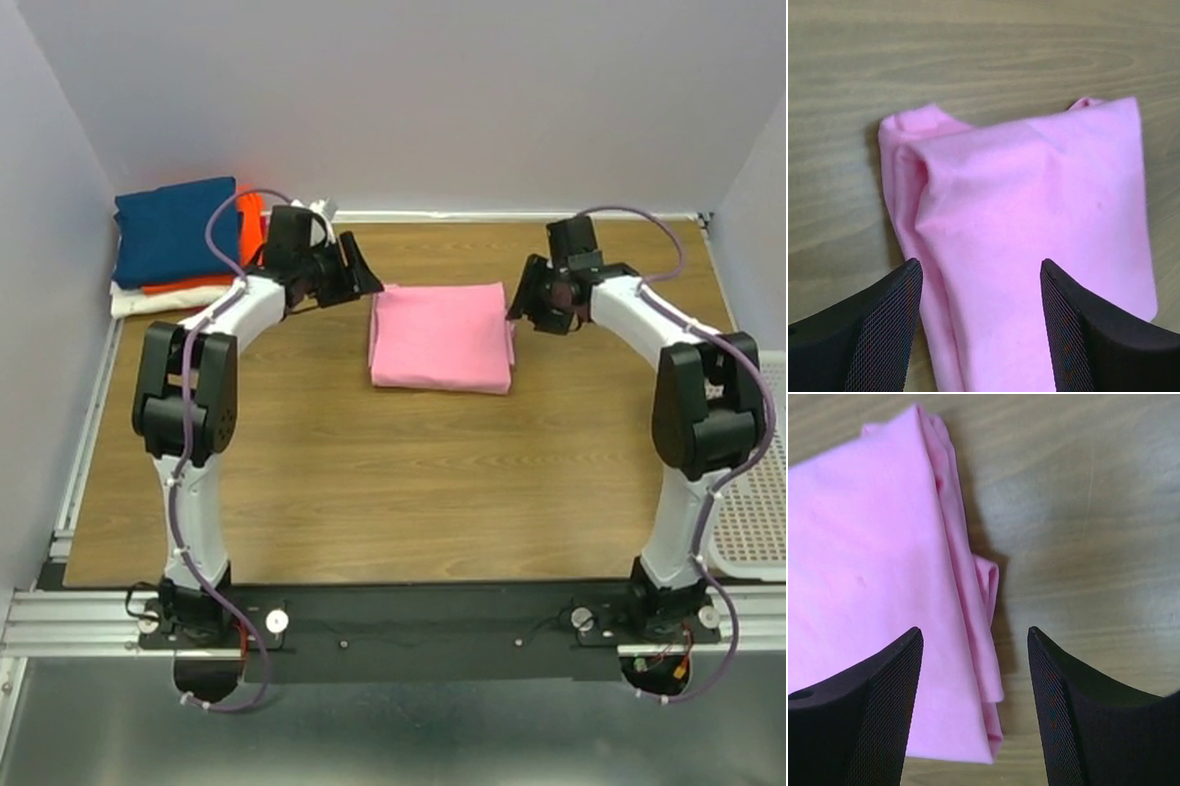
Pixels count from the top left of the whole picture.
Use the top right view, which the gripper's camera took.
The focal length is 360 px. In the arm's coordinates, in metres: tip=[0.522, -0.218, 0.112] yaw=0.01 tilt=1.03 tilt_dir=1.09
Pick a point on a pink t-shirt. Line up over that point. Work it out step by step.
Pink t-shirt: at (1028, 235)
Where the gripper would land: (905, 252)
Offset right in the image ~ 0.087 m
Offset up in the image ~ 0.006 m
Image right, in the arm's axes = (cos(yaw), sin(yaw)) = (cos(0.01), sin(0.01)) = (1.000, 0.010)
Image up, in the arm's axes = (-sin(yaw), cos(yaw)) = (-0.010, 1.000)
Move = offset right * image right + offset up * image up = 0.087 * (1.000, 0.010) + 0.006 * (-0.010, 1.000) = (0.087, 0.007) m
Goal = tip + move = (0.522, -0.218) + (0.087, 0.007) = (0.609, -0.211) m
Length of the move = sqrt(0.087**2 + 0.007**2) = 0.087 m
Already lined up (within 0.02 m)? 0.087 >= 0.02, so no
